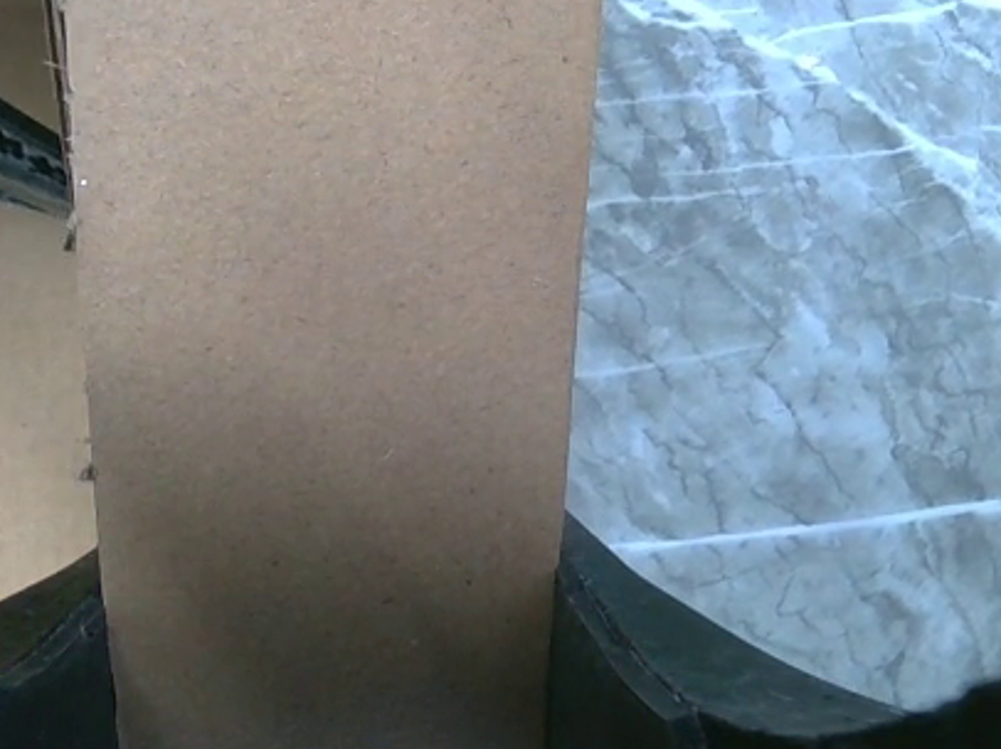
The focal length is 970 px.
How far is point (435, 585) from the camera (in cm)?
10.5
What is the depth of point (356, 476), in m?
0.10
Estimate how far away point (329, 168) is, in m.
0.09
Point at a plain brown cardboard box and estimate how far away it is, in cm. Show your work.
Position in the image: (331, 114)
Edge pixels: (89, 396), (568, 396)
Size in the image = 568 - 89 = 479 px
Physical size ≈ 4.8 cm
Depth = focal length × physical size / size in the image = 970 × 4.8 / 479 = 9.7 cm
